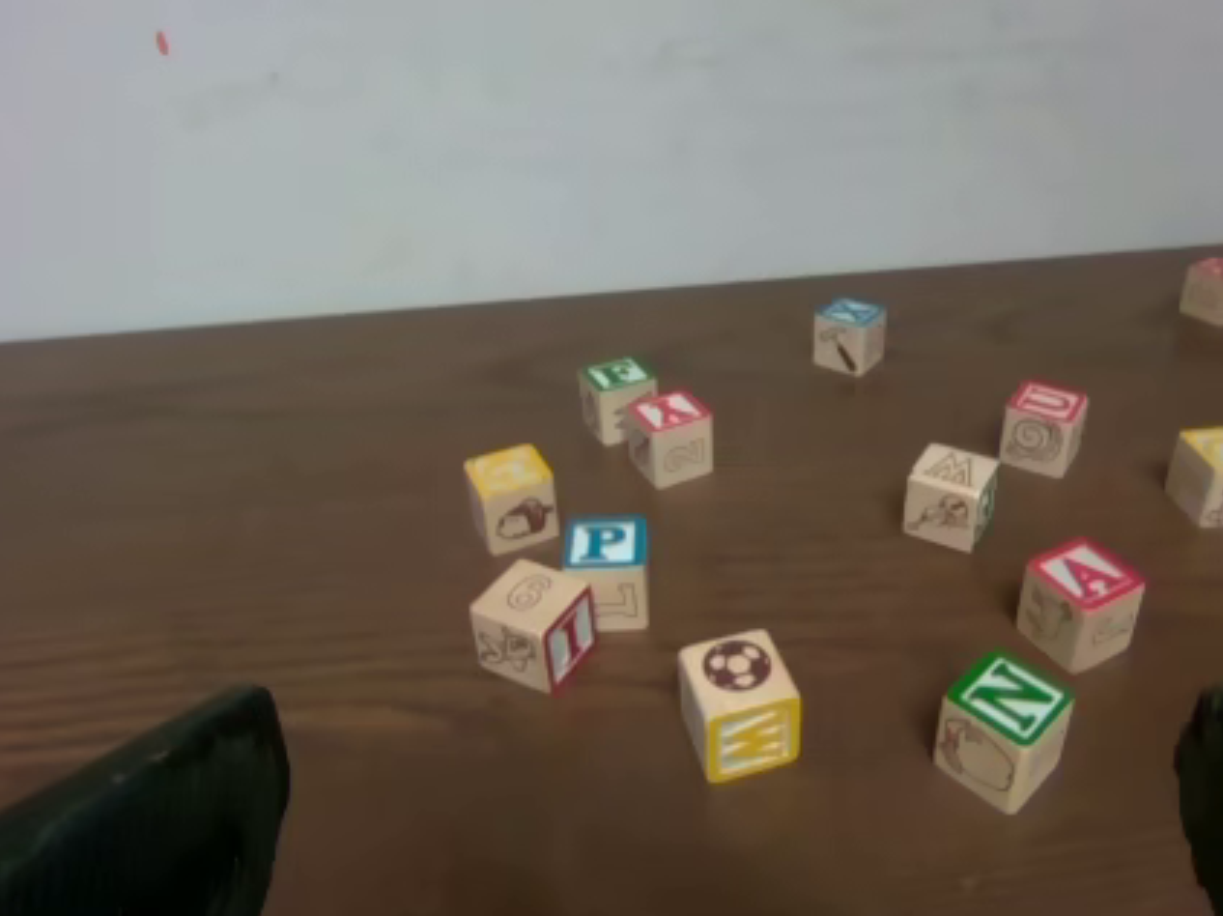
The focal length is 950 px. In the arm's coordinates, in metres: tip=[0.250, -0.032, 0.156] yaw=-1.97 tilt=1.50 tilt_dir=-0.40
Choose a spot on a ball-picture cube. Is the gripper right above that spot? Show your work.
Ball-picture cube: at (514, 479)
Spot straight below the gripper: below the image
Gap right in the image ≈ -0.084 m
Gap up in the image ≈ 0.251 m
Image right, in the arm's axes = (cos(yaw), sin(yaw)) = (cos(-1.97), sin(-1.97)) = (-0.389, -0.921)
Image up, in the arm's axes = (-sin(yaw), cos(yaw)) = (0.921, -0.389)
Move = gap right · image right + gap up · image up = -0.084 · (-0.389, -0.921) + 0.251 · (0.921, -0.389) = (0.264, -0.020) m
Goal = tip + move = (0.250, -0.032) + (0.264, -0.020) = (0.514, -0.052) m
Length of the move = √(0.264² + (-0.020)²) = 0.265 m
Lined up (within 0.02 m)? 0.265 ≥ 0.02, so no
